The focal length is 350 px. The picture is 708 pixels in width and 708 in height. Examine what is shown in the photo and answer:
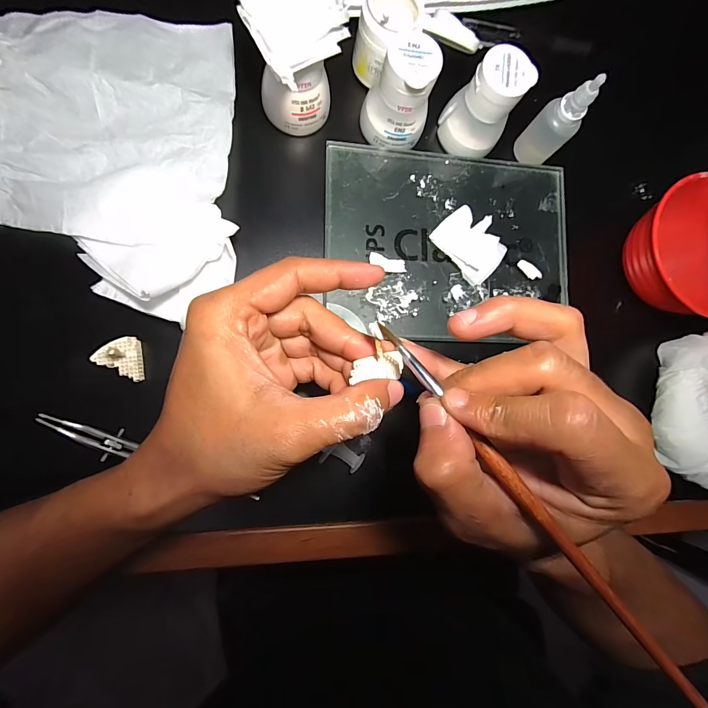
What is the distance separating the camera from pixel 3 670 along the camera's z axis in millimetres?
714

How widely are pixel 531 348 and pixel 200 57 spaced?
0.309 m

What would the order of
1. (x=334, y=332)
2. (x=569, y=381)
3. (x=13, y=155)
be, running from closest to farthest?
1. (x=569, y=381)
2. (x=334, y=332)
3. (x=13, y=155)

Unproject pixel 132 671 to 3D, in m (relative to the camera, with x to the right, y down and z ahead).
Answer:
(-0.555, 0.795, 0.884)

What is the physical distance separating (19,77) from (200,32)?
0.408 feet

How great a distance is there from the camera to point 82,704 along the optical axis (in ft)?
2.692

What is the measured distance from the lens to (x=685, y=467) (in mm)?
276

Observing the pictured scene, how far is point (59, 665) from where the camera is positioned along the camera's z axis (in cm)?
80.9

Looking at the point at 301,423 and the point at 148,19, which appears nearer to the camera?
the point at 301,423

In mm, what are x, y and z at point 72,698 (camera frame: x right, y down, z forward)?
(-644, 788, 808)

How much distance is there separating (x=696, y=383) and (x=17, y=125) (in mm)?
516

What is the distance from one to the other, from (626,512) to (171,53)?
1.241 feet

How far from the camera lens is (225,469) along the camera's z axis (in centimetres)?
14.7

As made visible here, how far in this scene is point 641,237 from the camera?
27.4 centimetres

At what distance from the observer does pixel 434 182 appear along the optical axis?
0.912ft

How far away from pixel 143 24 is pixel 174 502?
0.326 metres

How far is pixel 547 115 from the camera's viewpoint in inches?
10.49

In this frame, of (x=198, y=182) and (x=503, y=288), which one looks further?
(x=503, y=288)

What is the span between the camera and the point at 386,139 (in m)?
0.268

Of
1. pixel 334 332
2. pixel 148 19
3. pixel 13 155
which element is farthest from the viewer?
pixel 148 19

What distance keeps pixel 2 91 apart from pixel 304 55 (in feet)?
0.659

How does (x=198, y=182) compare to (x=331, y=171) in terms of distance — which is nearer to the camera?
(x=198, y=182)

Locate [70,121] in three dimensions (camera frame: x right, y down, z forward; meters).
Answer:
(-0.193, -0.158, 0.241)
